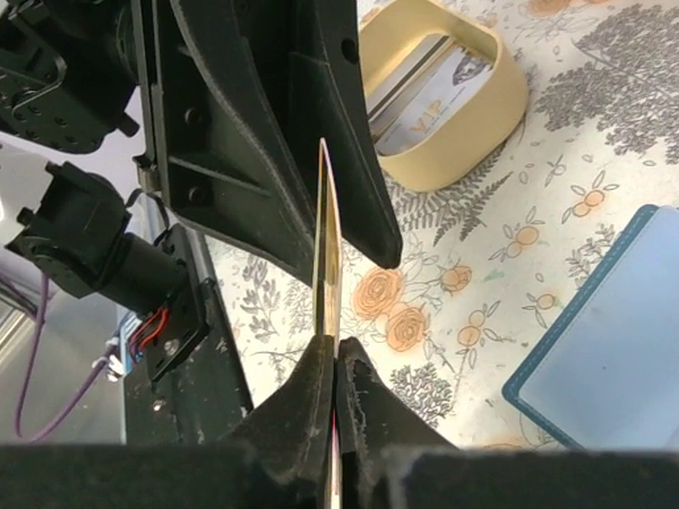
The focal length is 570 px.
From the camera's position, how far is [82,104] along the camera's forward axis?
0.289 metres

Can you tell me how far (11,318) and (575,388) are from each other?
0.954m

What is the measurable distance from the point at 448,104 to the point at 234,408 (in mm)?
248

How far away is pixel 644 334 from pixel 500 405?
7.2cm

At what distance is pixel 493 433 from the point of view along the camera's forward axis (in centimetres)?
24.9

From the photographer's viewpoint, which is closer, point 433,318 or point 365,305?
point 433,318

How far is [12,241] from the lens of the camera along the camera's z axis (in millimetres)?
447

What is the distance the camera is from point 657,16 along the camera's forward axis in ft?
1.040

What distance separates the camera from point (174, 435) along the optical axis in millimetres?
412

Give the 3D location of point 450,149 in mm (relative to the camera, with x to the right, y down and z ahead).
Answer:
(64, -60, 332)

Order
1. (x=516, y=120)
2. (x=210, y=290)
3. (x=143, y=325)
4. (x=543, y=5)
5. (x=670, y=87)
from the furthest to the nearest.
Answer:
(x=143, y=325)
(x=210, y=290)
(x=543, y=5)
(x=516, y=120)
(x=670, y=87)

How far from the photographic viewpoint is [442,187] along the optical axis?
358mm

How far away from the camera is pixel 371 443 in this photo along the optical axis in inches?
3.01

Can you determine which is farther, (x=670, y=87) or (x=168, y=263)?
(x=168, y=263)

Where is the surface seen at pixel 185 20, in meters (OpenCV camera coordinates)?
(-0.048, -0.072, 0.179)

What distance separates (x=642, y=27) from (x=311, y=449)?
336mm

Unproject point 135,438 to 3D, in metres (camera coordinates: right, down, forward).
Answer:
(-0.164, 0.147, 0.448)

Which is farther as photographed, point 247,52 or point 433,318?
point 433,318

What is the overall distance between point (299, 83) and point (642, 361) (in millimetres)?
161

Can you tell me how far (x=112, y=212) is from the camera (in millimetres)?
481

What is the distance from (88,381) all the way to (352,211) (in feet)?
1.494

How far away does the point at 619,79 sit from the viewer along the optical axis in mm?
312

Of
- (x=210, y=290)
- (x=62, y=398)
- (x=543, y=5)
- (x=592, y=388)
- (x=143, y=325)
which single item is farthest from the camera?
(x=62, y=398)
